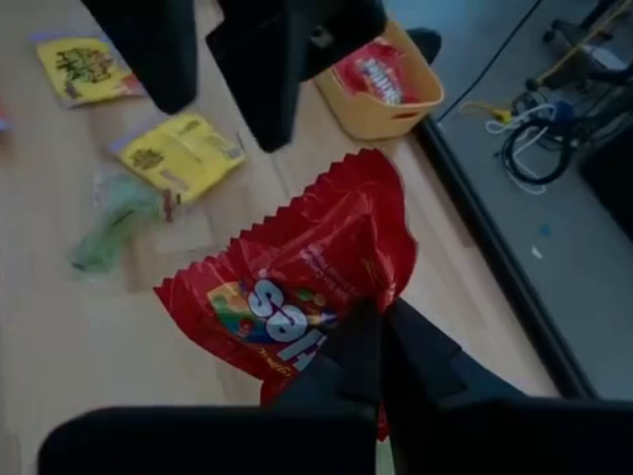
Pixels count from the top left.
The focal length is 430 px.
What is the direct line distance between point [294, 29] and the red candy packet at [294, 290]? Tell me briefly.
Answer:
About 0.100 m, straight-line.
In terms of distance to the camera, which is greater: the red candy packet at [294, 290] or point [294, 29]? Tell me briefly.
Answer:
Point [294, 29] sits farther back.
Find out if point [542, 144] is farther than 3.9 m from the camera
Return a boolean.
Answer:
False
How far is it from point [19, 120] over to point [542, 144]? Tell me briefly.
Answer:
approx 2.336 m
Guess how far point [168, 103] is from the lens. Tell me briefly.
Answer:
0.112 m from the camera.
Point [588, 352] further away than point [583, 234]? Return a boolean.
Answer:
False
